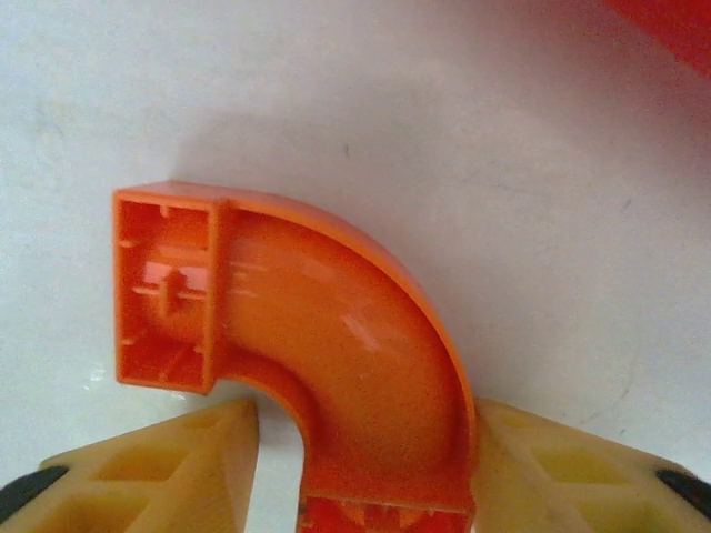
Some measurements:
- Range to pixel (632, 455)?
- Approximately 0.068 meters
- please estimate depth for pixel (132, 178)
- Approximately 0.079 meters
- dist pixel (509, 322) to pixel (398, 21)?
- Approximately 0.059 meters
- how far away is pixel (654, 139) from the camera in this shot
- Approximately 0.077 meters
- What's the distance to pixel (509, 322) from the camera position?
- Approximately 0.086 meters
- If I'm looking through this camera, how far away is pixel (66, 38)?
- Approximately 0.073 meters
